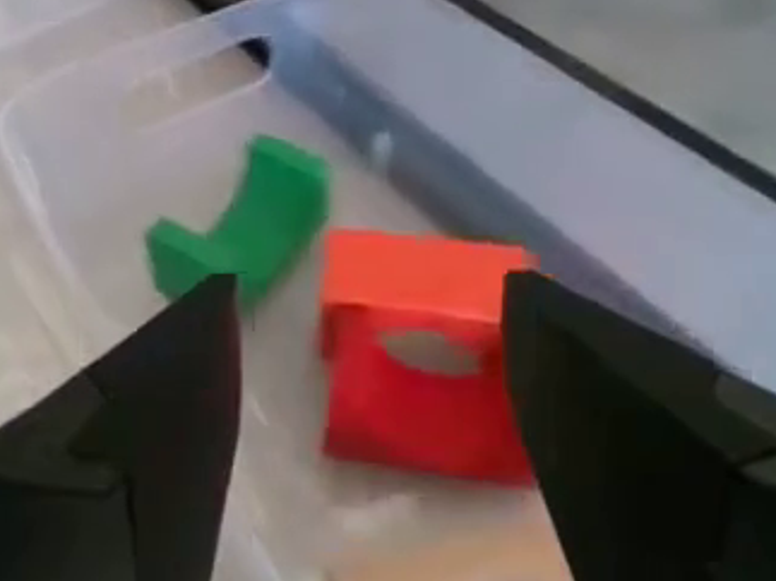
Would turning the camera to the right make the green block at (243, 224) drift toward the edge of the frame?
yes
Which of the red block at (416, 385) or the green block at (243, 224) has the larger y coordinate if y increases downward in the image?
the red block
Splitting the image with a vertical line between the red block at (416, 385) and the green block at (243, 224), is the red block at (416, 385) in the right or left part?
right
